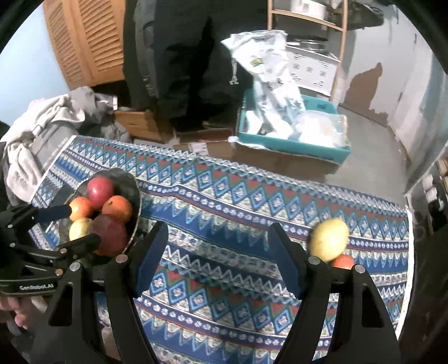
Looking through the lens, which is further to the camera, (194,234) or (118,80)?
(118,80)

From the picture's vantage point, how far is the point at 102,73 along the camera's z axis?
616mm

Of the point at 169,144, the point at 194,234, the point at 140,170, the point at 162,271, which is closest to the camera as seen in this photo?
the point at 162,271

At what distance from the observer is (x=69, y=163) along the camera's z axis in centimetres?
42.2

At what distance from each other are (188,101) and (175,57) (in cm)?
17.5

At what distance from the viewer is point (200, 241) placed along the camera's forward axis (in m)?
0.28

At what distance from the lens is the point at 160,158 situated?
0.39 metres

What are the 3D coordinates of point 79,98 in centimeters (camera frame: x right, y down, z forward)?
(-68.8, -41.2, 58.3)

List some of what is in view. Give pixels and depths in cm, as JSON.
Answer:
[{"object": "small red-orange fruit", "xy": [343, 262], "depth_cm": 20.8}, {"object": "table stand cardboard boxes", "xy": [140, 122], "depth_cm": 85.2}, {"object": "yellow fruit", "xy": [329, 239], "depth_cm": 21.8}]

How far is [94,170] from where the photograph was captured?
411 mm

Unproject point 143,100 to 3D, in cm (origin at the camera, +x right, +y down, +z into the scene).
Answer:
(-29.3, -32.2, 59.1)

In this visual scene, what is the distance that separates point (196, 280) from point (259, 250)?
118 millimetres

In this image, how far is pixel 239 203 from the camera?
0.32 meters

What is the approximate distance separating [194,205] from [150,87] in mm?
499

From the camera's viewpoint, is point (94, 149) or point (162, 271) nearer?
point (162, 271)

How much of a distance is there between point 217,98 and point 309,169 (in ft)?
1.30

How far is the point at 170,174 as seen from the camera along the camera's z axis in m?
0.37

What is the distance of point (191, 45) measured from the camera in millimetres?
384
